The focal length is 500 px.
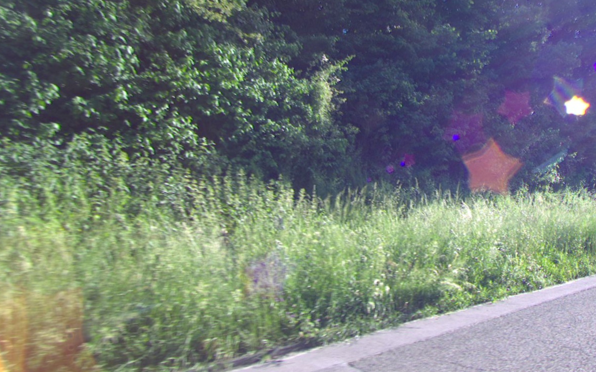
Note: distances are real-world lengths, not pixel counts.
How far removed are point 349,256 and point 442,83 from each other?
31.3 ft

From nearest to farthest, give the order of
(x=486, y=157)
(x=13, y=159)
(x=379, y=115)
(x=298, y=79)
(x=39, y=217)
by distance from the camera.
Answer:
(x=39, y=217) → (x=13, y=159) → (x=298, y=79) → (x=379, y=115) → (x=486, y=157)

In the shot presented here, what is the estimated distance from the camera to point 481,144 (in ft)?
46.3

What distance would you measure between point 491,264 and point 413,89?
692cm

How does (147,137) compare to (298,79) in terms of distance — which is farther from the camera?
(298,79)

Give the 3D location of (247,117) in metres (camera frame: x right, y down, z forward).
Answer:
(-0.94, -1.24, 9.51)

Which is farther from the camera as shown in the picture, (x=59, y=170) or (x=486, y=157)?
(x=486, y=157)

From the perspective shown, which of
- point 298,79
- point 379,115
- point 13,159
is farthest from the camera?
point 379,115

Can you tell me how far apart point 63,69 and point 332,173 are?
5366 millimetres

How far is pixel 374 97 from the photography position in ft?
40.6

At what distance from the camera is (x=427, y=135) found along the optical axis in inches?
527

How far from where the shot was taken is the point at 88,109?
7576mm

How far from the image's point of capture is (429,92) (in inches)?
548

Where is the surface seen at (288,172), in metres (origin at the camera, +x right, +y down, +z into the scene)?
(-0.17, -0.25, 9.88)

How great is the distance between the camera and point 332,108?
11.4 meters

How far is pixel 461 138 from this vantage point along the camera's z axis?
1388 cm

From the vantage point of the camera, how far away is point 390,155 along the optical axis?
13152 mm

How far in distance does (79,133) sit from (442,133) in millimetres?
9097

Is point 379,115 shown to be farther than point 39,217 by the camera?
Yes

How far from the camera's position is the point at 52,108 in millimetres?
7679

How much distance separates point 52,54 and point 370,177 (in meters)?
6.82

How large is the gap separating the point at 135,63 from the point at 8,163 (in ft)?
9.70

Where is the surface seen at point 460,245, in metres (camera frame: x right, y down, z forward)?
(2.50, 0.88, 7.46)
